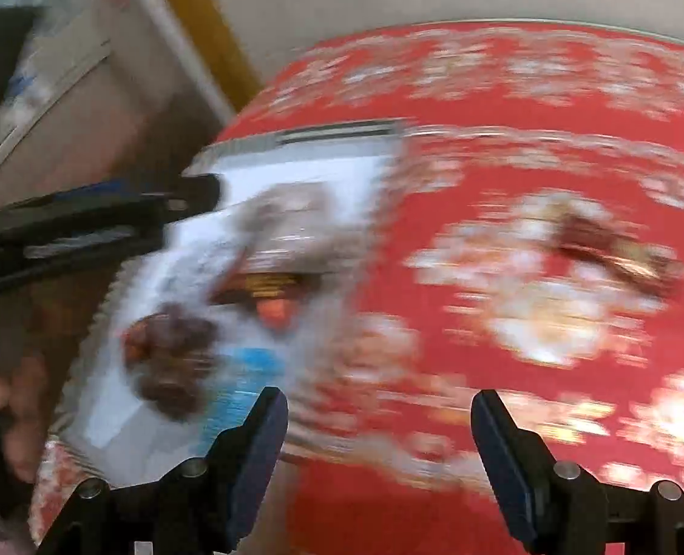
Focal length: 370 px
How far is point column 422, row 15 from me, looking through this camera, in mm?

489 mm

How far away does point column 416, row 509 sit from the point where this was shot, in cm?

15.4 cm

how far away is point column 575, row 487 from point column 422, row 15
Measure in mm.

644 mm

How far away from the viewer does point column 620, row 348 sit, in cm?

15.7 cm

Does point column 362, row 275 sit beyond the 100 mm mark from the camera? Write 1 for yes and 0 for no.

1

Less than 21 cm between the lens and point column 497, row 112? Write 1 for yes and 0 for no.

0

